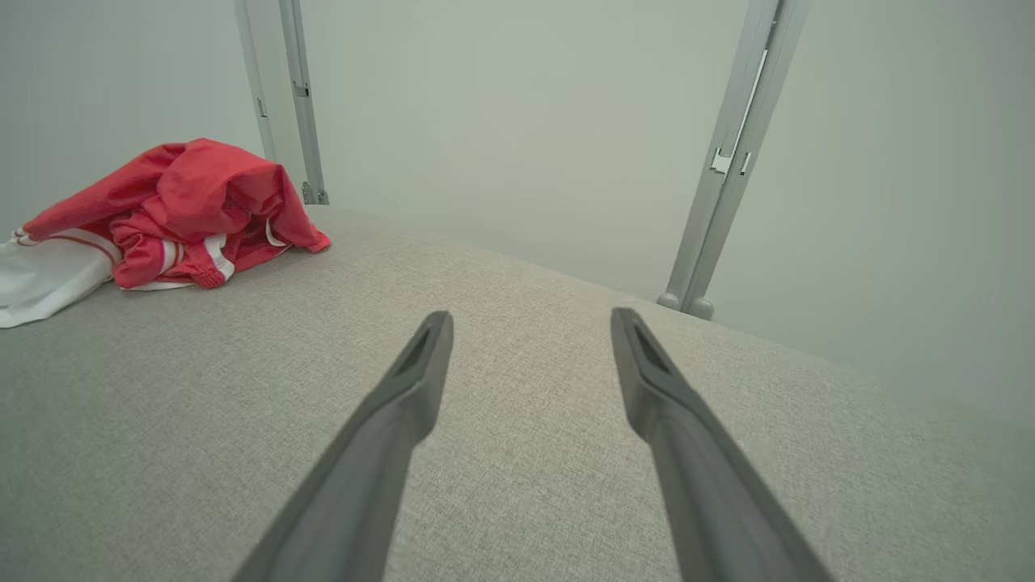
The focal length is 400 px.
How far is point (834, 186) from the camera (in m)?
0.544
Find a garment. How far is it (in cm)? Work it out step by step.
Location: (178, 210)
Opposite edges: (139, 155), (166, 289)
Span in pixels = √((166 − 139)² + (289 − 155)²) = 137 px
Actual span ≈ 12.4 cm
Distance = focal length × actual span ÷ span in pixels = 400 × 12.4 ÷ 137 = 36.2 cm
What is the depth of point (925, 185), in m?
0.495
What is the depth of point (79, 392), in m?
0.269
